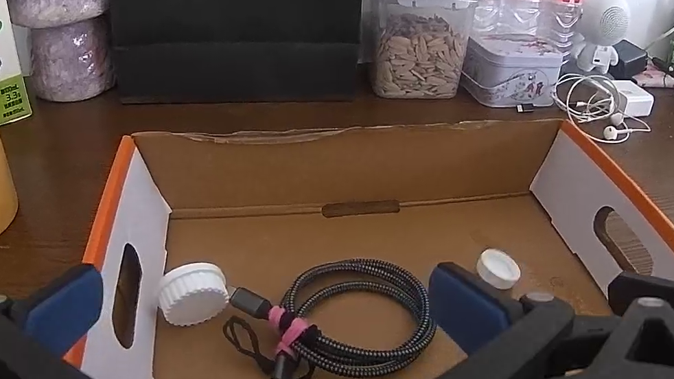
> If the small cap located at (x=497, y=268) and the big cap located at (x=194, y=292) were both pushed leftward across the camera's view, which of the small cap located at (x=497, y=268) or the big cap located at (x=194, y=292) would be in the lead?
the big cap
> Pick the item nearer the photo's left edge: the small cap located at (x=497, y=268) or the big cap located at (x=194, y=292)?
the big cap
